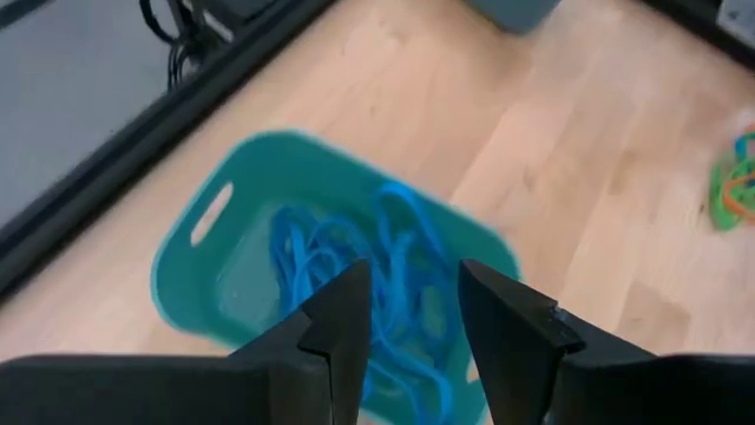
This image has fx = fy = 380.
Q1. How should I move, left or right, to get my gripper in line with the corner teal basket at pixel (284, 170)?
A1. left

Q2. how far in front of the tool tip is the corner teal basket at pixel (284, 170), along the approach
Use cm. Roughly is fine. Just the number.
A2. 11

